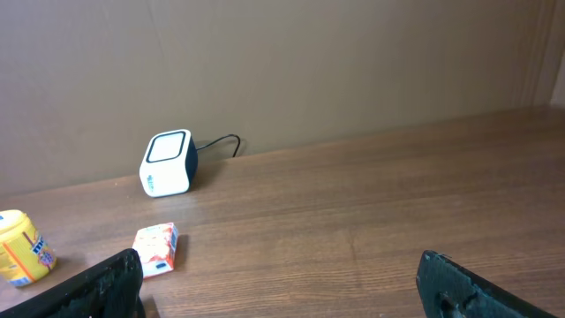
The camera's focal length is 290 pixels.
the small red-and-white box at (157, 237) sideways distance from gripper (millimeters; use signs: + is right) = -165
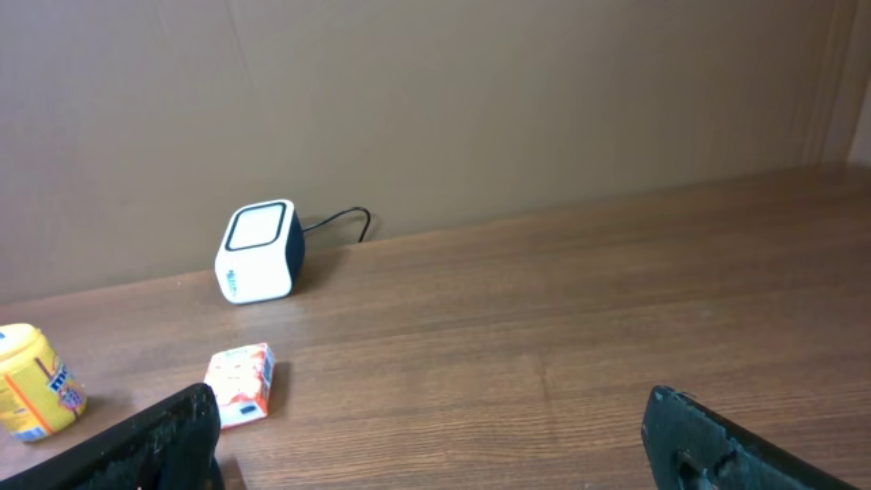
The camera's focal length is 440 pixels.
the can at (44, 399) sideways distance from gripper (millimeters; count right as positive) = -335
